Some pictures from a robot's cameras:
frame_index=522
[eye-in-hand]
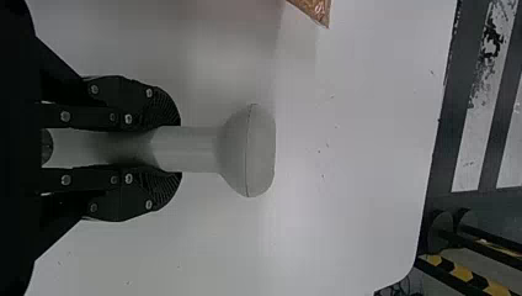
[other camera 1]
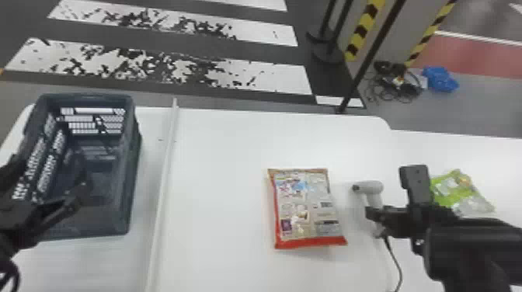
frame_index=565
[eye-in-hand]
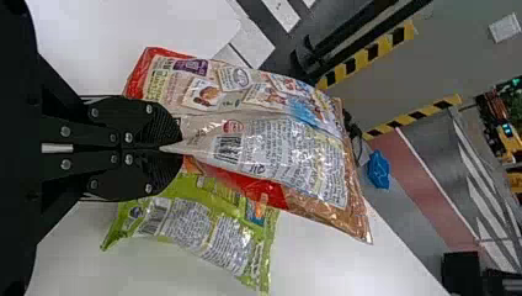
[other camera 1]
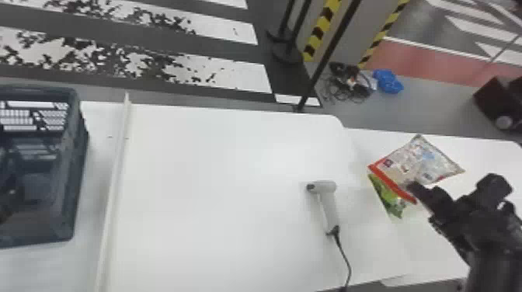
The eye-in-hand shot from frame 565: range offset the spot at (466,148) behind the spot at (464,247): 107.8 inches
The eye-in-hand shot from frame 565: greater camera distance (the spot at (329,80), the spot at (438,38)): the spot at (329,80)
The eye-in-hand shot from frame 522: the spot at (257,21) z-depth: 9.5 inches
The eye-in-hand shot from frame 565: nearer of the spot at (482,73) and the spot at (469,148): the spot at (482,73)
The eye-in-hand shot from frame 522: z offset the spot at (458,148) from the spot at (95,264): 67.1 inches
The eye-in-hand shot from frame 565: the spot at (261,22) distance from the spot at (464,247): 145.6 inches
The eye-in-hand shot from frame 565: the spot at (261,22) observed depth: 80.0 inches
